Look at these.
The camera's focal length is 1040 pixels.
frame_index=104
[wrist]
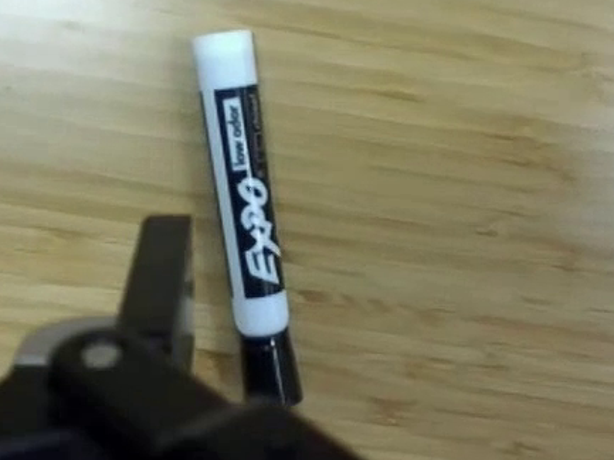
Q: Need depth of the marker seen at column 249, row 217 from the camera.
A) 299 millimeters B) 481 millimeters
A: A)
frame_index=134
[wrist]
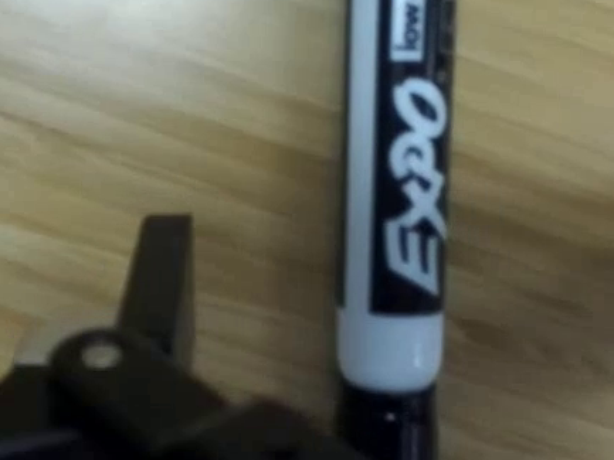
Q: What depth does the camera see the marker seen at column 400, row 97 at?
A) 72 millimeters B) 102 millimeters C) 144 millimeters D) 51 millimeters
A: C)
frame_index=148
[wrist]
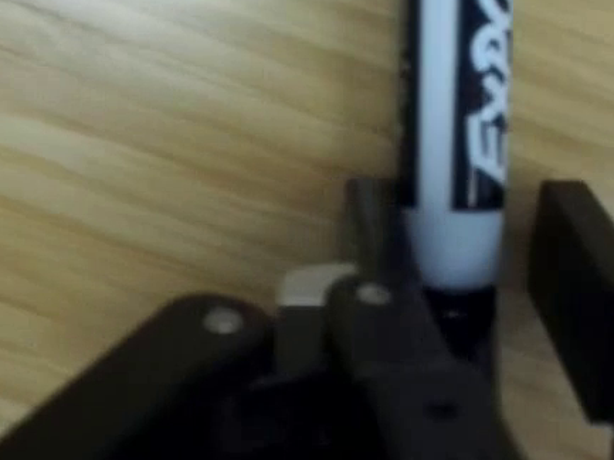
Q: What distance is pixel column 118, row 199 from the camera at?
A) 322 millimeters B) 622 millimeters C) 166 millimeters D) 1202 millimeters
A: C)
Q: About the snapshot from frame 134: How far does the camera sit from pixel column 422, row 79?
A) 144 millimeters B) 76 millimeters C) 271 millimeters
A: A)
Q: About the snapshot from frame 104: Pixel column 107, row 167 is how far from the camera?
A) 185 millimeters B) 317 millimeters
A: B)
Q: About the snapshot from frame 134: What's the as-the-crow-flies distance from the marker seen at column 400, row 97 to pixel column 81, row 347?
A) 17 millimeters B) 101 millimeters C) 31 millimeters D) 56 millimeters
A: D)
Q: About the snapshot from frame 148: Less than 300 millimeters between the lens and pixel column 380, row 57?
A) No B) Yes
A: B)
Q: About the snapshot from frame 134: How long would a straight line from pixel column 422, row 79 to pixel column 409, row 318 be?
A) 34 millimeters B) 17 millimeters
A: A)
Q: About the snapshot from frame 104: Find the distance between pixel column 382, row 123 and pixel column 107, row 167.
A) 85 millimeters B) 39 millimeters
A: A)
